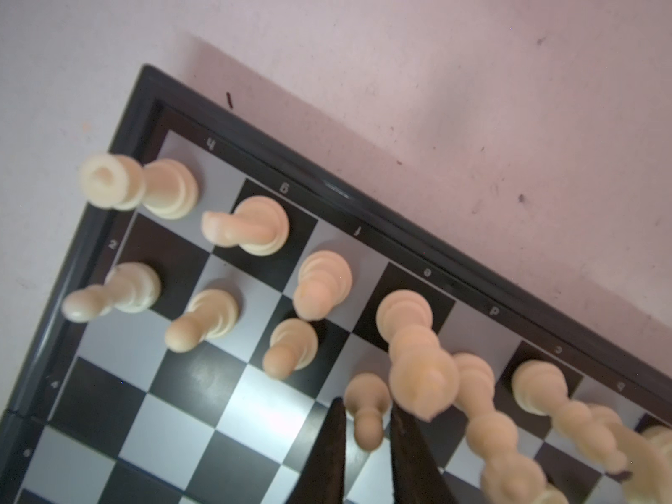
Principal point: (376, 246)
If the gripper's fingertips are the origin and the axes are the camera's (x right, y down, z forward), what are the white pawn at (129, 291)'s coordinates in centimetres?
(-7.4, -3.9, -0.5)
